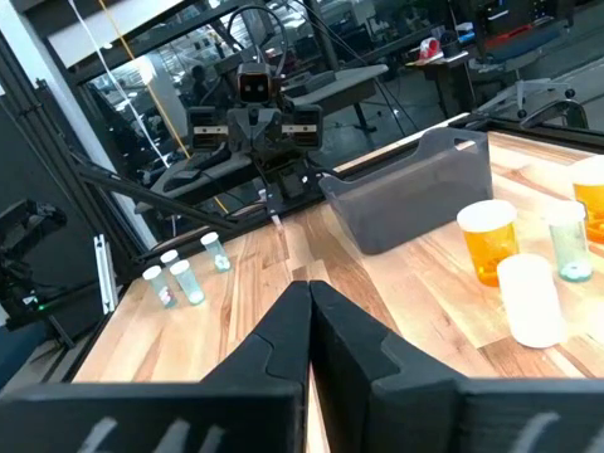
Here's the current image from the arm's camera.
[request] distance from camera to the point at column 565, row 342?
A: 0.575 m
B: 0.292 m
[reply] B
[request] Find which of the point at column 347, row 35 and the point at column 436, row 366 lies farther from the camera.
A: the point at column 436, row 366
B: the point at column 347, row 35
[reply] B
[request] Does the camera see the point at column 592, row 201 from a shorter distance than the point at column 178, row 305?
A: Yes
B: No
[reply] A
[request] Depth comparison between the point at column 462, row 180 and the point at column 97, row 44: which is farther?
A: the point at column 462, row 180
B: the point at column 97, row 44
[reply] B
